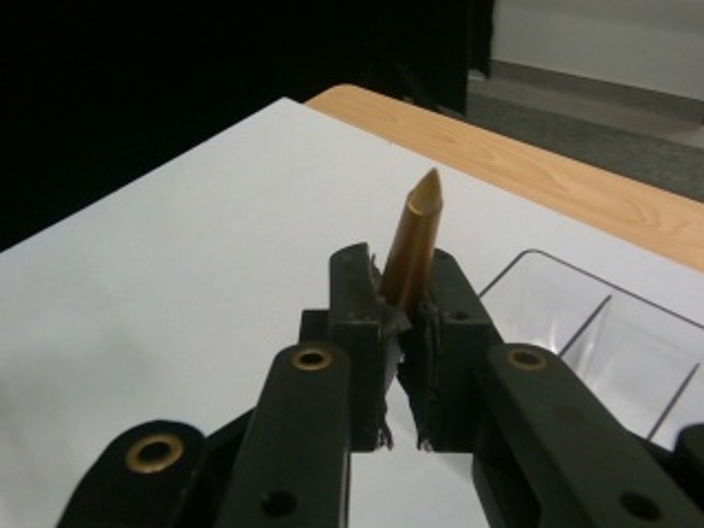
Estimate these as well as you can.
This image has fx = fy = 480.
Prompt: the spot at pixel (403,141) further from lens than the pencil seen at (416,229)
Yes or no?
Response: Yes

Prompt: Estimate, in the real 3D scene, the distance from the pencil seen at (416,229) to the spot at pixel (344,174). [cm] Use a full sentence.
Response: Measured in 3D, the distance from the pencil seen at (416,229) to the spot at pixel (344,174) is 41cm.

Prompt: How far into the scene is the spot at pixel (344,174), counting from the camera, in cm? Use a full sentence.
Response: In camera coordinates, the spot at pixel (344,174) has a depth of 49cm.

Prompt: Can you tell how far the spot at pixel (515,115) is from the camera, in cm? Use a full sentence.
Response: The z-distance from the camera to the spot at pixel (515,115) is 168cm.

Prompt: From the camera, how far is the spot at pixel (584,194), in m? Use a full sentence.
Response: The distance from the camera to the spot at pixel (584,194) is 0.44m.

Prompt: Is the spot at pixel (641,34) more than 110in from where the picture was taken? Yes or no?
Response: No

